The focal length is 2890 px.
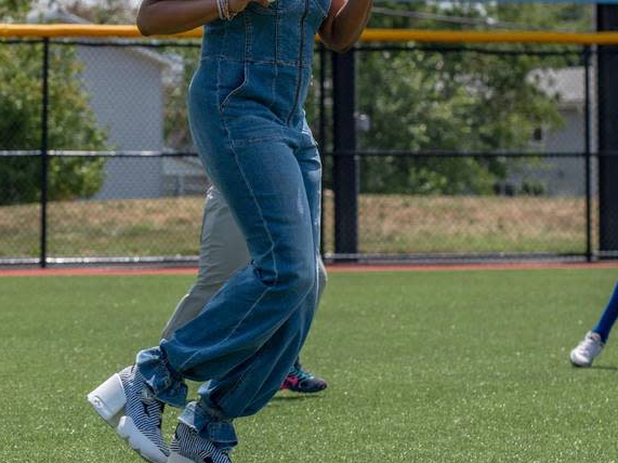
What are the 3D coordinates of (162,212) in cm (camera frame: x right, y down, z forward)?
(-228, -30, 4514)

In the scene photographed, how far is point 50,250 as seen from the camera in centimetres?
3924

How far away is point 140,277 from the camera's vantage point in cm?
2664

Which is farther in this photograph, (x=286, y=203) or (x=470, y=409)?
(x=470, y=409)

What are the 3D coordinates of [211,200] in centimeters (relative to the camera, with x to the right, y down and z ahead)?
(-37, -12, 1094)

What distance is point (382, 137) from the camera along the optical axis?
6073 centimetres

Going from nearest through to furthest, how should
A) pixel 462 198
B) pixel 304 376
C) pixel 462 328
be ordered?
pixel 304 376 → pixel 462 328 → pixel 462 198

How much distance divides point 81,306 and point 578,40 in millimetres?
9928

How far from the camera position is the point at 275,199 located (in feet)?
27.0

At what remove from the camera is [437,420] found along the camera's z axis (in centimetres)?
1120

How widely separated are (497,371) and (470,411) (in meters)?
2.49

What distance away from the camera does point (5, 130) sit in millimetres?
43268

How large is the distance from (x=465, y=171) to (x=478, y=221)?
10.1 m

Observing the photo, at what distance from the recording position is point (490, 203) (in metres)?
53.8

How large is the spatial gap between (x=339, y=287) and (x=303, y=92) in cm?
1569

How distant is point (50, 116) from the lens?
142 ft

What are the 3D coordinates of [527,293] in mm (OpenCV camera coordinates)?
(1751, 498, 23221)

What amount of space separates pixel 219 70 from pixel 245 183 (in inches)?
13.7

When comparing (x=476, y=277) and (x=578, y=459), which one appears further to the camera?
(x=476, y=277)

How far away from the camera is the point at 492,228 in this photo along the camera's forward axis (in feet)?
166

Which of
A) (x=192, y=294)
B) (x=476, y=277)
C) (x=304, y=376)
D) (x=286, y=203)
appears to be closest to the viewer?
(x=286, y=203)

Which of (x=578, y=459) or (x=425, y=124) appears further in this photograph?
(x=425, y=124)

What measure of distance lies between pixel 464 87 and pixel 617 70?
40.0 meters
